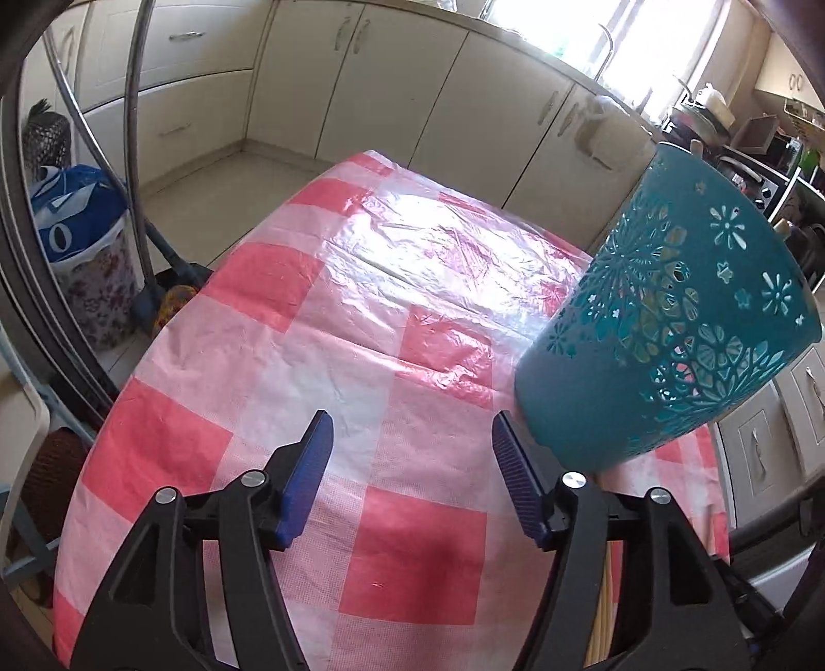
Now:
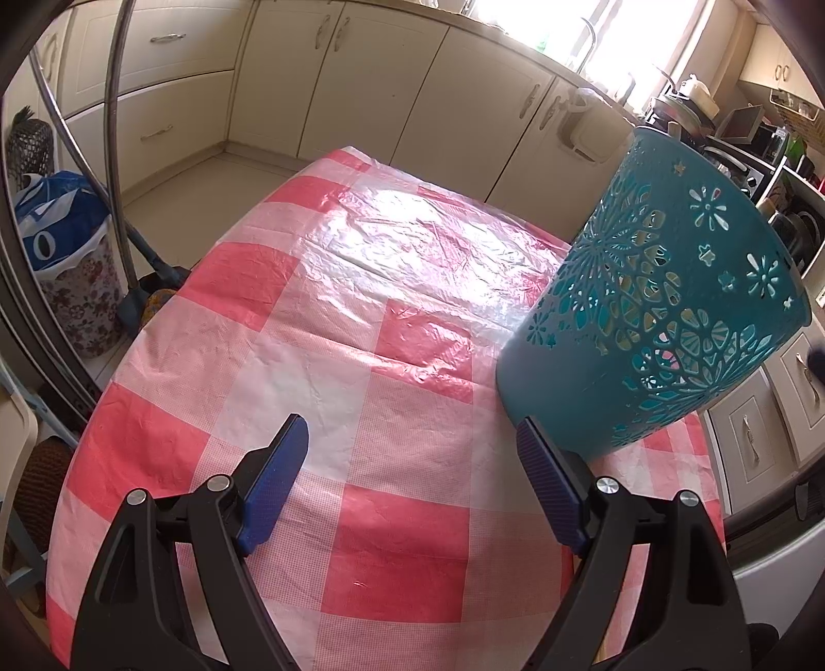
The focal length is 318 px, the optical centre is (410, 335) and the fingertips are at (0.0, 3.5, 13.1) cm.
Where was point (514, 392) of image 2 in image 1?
[532, 400]
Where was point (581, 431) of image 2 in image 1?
[596, 440]
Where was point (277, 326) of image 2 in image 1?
[301, 328]
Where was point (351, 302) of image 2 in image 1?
[375, 306]
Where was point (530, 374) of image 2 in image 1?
[550, 383]
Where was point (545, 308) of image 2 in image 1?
[567, 319]
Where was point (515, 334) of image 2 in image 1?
[534, 343]
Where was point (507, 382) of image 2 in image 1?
[526, 390]
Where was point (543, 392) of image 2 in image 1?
[561, 401]
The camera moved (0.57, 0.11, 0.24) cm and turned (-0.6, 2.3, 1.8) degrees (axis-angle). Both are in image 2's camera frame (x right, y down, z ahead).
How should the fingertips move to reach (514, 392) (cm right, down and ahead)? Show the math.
Same point in image 1: (532, 400)
Lens distortion: small
Corrected for the turn = (532, 400) rotated by (0.6, -2.3, -1.8) degrees = (519, 392)
Disparity in x = 519 - 514 = 5 px, too small to triangulate
Depth by eye ≈ 16.6 cm
Right of the camera ≈ 5.7 cm
Down from the camera ≈ 3.1 cm
Offset = (right, down, depth) - fingertips = (5.7, 3.1, 16.6) - (0.0, 3.5, 13.1) = (5.7, -0.4, 3.5) cm
Between the fingers? no
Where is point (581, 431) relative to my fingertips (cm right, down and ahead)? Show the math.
Same point in image 1: (596, 440)
Lens distortion: too large to triangulate
Depth by eye ≈ 13.6 cm
Right of the camera ≈ 8.4 cm
Down from the camera ≈ 4.7 cm
Offset = (right, down, depth) - fingertips = (8.4, 4.7, 13.6) - (0.0, 3.5, 13.1) = (8.4, 1.2, 0.5) cm
Between the fingers? no
